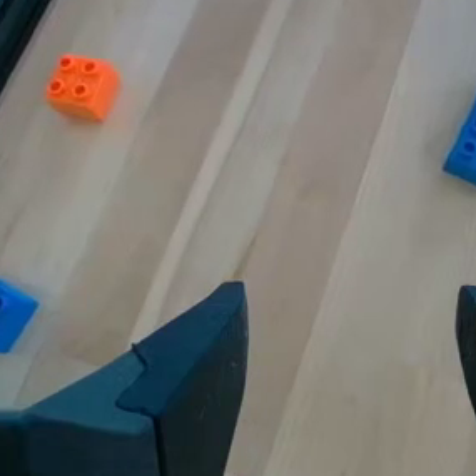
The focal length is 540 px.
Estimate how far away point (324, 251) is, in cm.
31.0
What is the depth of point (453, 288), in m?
0.299
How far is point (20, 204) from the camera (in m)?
0.330
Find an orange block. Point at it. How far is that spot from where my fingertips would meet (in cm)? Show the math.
Where the fingertips would meet: at (355, 312), depth: about 11.0 cm
Orange block: at (82, 86), depth: about 32.7 cm
Ahead = object depth - fingertip depth = 32.7 - 11.0 = 21.7 cm
Right of the fingertips: about -14.5 cm
Down from the fingertips: about -9.9 cm
Total distance = sqrt(ahead^2 + right^2 + down^2) = sqrt(21.7^2 + (-14.5)^2 + (-9.9)^2) = 27.9 cm
